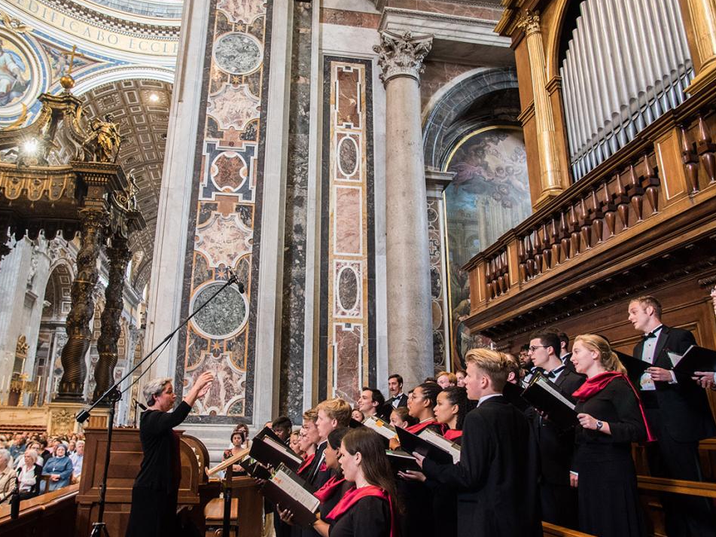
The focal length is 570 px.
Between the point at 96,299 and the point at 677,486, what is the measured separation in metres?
28.0

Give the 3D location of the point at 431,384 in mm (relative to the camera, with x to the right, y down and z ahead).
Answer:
(458, 725, 3606)

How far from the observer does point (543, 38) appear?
745 centimetres

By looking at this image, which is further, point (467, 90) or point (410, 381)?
point (467, 90)

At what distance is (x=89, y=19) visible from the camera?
21.2m

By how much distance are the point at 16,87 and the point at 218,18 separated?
1365cm

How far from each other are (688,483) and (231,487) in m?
3.56

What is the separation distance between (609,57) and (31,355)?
2132cm

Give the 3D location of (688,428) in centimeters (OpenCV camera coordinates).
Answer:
(188, 91, 335)

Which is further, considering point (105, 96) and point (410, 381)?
point (105, 96)

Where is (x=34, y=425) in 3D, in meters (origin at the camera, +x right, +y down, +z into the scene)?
(-6.85, 3.33, 11.83)

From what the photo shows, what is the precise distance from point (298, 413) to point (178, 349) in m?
2.08

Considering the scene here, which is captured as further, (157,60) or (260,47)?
(157,60)

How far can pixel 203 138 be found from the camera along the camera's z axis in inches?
367

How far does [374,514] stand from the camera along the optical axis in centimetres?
224

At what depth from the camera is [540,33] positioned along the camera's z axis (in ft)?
24.6

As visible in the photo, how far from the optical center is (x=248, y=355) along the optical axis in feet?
27.5

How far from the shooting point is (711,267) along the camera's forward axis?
12.6ft

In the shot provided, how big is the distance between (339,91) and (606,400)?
28.5ft

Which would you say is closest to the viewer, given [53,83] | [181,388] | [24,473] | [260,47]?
[24,473]

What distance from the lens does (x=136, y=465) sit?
4.91 meters

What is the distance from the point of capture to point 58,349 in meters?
25.4

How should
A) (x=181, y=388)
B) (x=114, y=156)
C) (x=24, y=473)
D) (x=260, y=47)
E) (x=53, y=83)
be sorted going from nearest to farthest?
(x=24, y=473) → (x=181, y=388) → (x=260, y=47) → (x=114, y=156) → (x=53, y=83)
